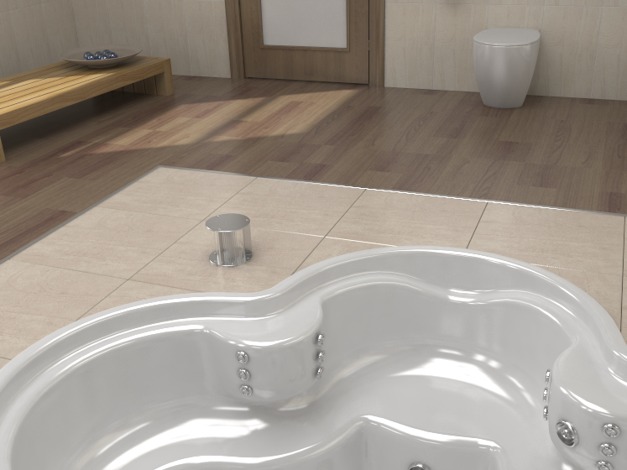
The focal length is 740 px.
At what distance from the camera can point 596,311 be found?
2.11 m

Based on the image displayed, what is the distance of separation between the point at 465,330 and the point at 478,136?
1.45 meters

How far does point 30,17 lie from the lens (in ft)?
16.1

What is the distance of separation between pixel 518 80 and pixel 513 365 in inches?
78.8

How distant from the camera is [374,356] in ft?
8.44

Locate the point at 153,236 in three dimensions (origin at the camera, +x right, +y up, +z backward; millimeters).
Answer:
(-589, -5, -2734)

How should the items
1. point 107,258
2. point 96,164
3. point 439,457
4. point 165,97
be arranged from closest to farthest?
point 439,457 < point 107,258 < point 96,164 < point 165,97

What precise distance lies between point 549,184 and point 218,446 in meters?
1.73

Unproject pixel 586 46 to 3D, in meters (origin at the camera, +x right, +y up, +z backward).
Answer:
(1.51, 1.04, -4.16)

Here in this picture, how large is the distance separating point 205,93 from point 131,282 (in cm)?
249

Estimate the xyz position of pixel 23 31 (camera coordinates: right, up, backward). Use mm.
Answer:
(-1882, 1322, -4863)

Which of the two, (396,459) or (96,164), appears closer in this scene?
(396,459)

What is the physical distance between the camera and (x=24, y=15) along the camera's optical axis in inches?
191

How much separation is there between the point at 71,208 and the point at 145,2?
8.24 feet

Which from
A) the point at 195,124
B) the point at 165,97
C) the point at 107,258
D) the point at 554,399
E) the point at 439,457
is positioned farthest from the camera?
the point at 165,97

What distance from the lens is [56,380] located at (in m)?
2.03

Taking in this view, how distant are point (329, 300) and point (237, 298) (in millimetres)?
322

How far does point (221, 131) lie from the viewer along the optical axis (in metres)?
3.92

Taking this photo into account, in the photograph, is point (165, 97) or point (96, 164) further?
point (165, 97)

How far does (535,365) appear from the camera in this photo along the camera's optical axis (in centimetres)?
236

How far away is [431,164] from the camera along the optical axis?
11.0ft

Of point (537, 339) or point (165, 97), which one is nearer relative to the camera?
point (537, 339)

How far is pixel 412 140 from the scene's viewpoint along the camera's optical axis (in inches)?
144
